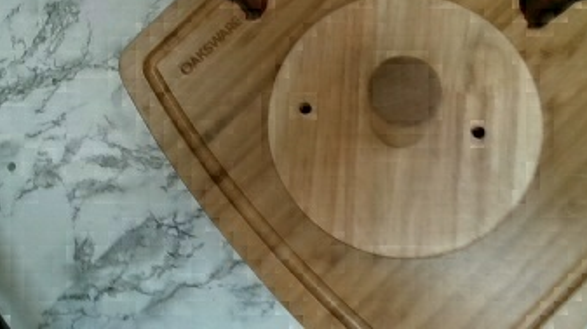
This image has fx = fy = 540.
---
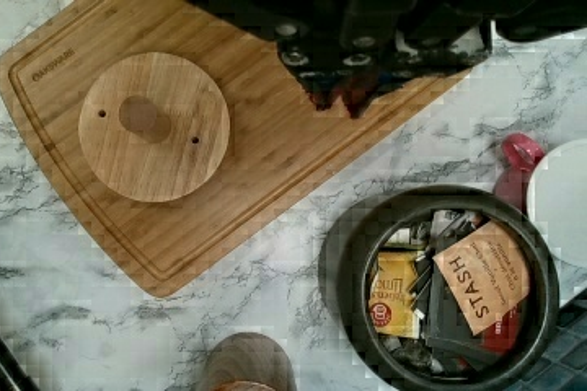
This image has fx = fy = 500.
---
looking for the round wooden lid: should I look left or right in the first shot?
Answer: Right.
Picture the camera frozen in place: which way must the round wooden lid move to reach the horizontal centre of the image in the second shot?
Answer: Right.
